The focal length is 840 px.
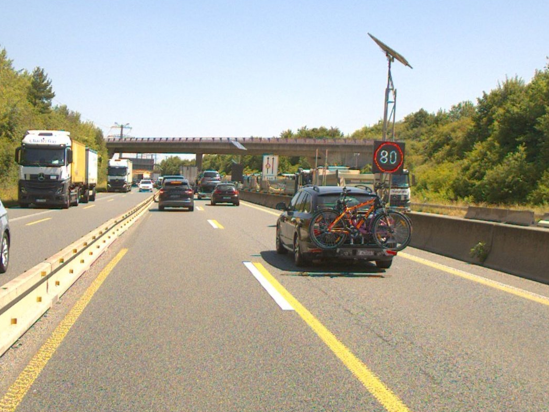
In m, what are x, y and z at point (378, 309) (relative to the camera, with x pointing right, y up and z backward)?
(1.25, -1.18, -10.38)

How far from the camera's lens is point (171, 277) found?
13.3 metres

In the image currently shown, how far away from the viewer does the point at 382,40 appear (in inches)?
1174

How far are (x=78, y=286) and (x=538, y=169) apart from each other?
65.9m

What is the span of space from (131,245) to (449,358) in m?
12.9

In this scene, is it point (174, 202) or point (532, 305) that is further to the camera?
point (174, 202)

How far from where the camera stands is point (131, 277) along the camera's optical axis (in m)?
13.5

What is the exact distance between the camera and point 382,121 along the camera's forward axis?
30.7 metres

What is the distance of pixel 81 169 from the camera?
49.5 metres

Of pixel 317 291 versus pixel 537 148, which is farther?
pixel 537 148

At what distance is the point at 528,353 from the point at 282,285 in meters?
5.15

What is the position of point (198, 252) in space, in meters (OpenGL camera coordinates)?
(-1.65, -0.95, -18.06)

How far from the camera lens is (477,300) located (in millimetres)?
11455

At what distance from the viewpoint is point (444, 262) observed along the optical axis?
55.4 feet

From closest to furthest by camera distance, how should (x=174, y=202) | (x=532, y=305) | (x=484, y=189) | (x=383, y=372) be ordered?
1. (x=383, y=372)
2. (x=532, y=305)
3. (x=174, y=202)
4. (x=484, y=189)

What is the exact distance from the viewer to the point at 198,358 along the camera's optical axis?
729cm

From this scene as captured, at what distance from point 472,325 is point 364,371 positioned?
9.44ft

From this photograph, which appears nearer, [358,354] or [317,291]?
[358,354]

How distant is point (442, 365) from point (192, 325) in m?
2.78

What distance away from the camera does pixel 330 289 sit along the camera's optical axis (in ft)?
39.8

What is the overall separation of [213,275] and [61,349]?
635 cm

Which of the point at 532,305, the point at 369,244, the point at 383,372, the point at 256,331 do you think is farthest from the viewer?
the point at 369,244

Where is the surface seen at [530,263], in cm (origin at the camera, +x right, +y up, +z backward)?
(442, -95, -1511)
